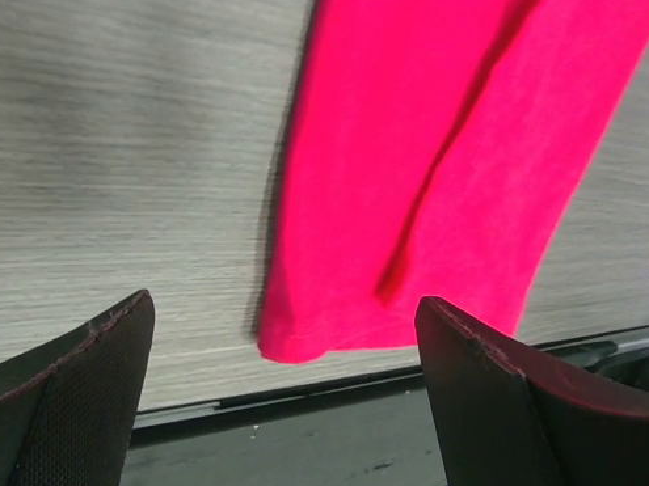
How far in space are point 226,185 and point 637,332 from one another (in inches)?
17.57

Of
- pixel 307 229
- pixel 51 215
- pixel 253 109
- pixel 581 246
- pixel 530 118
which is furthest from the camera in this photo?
pixel 581 246

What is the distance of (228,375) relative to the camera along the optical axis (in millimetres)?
242

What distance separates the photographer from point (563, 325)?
400 millimetres

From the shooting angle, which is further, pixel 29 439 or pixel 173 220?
pixel 173 220

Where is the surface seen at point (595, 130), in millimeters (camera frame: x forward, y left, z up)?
(304, -157, 66)

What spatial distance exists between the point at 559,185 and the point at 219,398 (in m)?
0.227

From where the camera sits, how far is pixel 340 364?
282mm

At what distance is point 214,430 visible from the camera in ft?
0.827

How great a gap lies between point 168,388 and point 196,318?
1.45 inches

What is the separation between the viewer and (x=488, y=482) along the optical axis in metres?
0.099

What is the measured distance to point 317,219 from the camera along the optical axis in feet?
0.737

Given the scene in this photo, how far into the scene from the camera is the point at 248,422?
0.860ft

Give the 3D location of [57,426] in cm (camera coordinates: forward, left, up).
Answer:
(8.3, 4.5, -3.1)

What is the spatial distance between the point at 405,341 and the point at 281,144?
0.143m

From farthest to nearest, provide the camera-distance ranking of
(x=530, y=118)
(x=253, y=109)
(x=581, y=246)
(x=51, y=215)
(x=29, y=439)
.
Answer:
(x=581, y=246)
(x=530, y=118)
(x=253, y=109)
(x=51, y=215)
(x=29, y=439)

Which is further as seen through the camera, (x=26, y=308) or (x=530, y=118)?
(x=530, y=118)

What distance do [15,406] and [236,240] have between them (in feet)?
0.473

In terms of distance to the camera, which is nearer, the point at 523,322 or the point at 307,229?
the point at 307,229

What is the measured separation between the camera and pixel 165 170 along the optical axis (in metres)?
0.183

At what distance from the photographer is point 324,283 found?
0.242 metres

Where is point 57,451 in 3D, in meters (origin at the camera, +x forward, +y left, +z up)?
(0.084, 0.045, -0.035)

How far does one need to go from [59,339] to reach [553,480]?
0.303ft
